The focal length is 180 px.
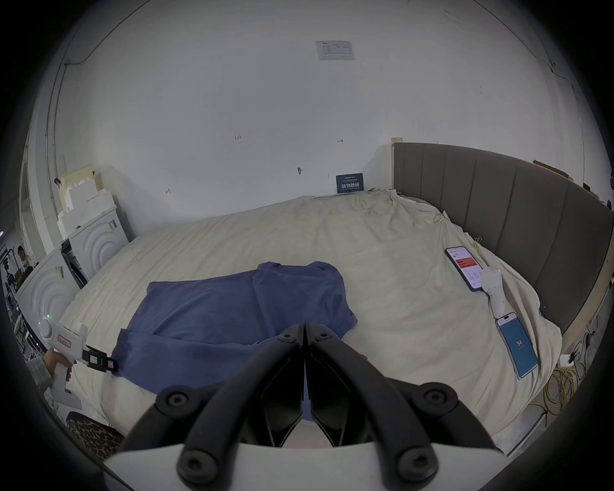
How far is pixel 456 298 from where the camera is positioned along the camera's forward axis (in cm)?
30.4

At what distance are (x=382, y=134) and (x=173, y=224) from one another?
1.63 meters

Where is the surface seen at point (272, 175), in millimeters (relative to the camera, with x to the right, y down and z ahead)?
(-218, -440, 1062)

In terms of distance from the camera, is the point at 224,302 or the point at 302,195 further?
the point at 302,195

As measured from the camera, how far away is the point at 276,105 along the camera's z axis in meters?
0.85

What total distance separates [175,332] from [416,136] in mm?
1538

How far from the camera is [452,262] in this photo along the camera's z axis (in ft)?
1.28

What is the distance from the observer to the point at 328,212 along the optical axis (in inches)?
32.09

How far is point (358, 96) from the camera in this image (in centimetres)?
82.5

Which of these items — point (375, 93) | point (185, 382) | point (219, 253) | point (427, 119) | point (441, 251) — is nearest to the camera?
point (185, 382)

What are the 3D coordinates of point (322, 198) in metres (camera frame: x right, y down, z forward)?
(0.089, -0.276, 1.025)

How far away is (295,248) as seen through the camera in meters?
0.58

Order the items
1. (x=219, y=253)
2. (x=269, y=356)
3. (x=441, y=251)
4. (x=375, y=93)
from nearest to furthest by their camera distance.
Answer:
(x=269, y=356), (x=441, y=251), (x=219, y=253), (x=375, y=93)

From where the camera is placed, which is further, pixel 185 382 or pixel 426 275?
pixel 426 275

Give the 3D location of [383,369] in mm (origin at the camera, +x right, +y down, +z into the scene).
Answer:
(123, 200, 233)

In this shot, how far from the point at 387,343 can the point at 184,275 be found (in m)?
0.61

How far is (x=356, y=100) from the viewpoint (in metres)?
0.84

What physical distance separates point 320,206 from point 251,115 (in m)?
0.70

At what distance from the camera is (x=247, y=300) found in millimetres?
404

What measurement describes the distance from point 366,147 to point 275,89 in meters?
0.66

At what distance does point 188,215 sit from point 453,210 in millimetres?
1556

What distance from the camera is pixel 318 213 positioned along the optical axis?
81.6 cm

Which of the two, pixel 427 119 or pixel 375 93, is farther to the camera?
pixel 427 119
